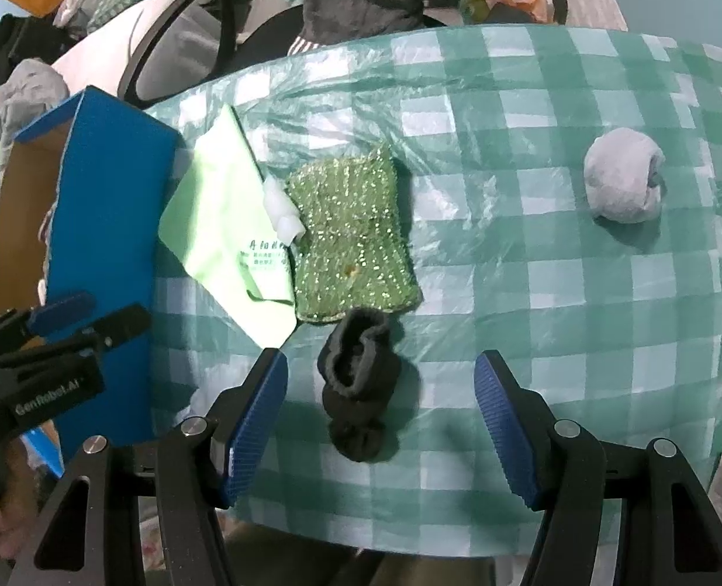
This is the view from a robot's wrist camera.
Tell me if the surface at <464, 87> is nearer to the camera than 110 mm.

no

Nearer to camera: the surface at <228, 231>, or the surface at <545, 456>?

the surface at <545, 456>

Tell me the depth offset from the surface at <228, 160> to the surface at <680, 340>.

-94 mm

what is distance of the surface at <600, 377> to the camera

183 mm

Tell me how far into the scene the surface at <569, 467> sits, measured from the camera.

62 mm

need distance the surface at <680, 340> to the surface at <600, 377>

65 mm

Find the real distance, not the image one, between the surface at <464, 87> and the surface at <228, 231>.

201 mm

